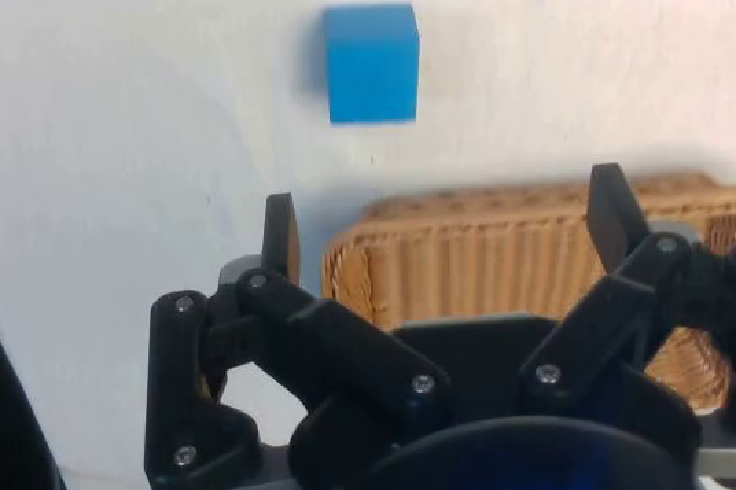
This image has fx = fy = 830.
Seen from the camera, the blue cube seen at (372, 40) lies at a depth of 0.448 m.
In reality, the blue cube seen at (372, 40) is 0.049 m wide.
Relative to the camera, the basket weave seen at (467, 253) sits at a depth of 0.579 m.
